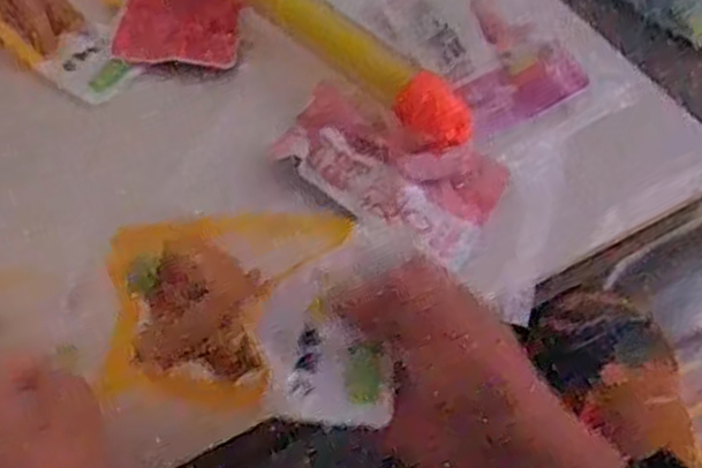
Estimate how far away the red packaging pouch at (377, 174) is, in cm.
46.0
